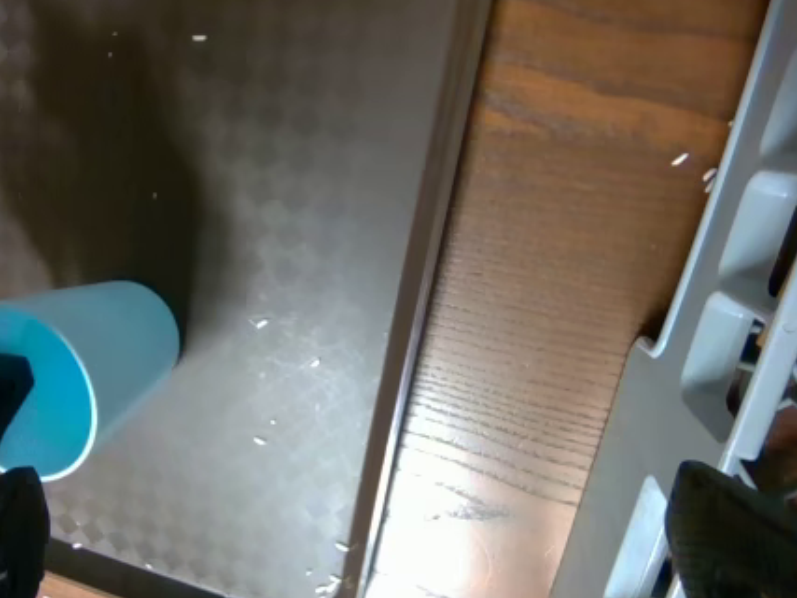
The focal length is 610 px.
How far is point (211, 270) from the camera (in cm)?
30.3
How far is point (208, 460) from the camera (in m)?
0.330
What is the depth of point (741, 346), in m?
0.196
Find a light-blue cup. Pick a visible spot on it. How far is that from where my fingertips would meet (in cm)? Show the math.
Where the fingertips would meet: pixel (359, 517), depth ≈ 9.5 cm
Light-blue cup: pixel (94, 333), depth ≈ 24.9 cm
Forward = object depth - fingertip depth = 24.9 - 9.5 = 15.4 cm
Right of the fingertips ≈ -11.0 cm
Down from the fingertips ≈ -1.9 cm
Distance = √(forward² + right² + down²) = √(15.4² + (-11.0)² + (-1.9)²) = 19.0 cm
